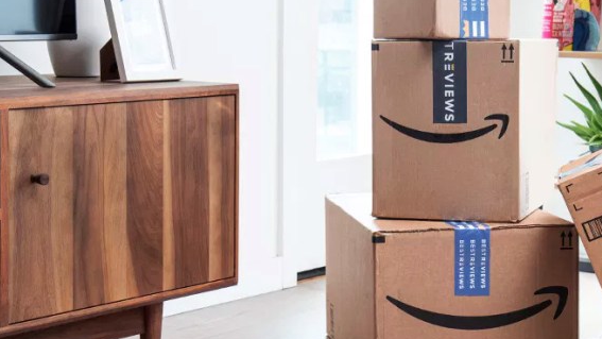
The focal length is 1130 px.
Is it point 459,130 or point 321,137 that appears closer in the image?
point 459,130

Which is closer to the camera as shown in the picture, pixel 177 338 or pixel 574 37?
pixel 177 338

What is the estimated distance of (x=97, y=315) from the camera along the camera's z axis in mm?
2259

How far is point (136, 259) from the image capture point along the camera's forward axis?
7.41 ft

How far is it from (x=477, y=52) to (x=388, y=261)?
19.0 inches

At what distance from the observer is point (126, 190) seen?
7.32 ft

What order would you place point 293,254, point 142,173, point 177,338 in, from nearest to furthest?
point 142,173, point 177,338, point 293,254

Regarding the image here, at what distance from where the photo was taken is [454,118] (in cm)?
243

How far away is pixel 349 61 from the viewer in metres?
3.76

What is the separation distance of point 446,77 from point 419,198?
0.27 metres

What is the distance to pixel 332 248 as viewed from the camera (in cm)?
275

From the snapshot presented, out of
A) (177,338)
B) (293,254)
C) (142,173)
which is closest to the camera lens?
(142,173)

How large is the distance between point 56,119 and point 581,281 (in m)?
2.08

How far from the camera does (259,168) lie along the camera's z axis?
3.37 metres

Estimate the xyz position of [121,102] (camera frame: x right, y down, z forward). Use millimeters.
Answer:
(-343, -128, 2189)

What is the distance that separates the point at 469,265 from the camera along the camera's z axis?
239 cm

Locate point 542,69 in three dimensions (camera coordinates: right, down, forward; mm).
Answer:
(548, -227, 2551)

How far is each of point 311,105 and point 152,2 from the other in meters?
1.09

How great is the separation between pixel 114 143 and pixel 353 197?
2.53 feet

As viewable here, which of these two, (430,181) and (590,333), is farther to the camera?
(590,333)

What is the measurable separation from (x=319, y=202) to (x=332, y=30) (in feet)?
1.84

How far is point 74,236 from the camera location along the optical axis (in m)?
2.15

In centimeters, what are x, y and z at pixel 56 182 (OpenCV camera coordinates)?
(-45, 2, 210)
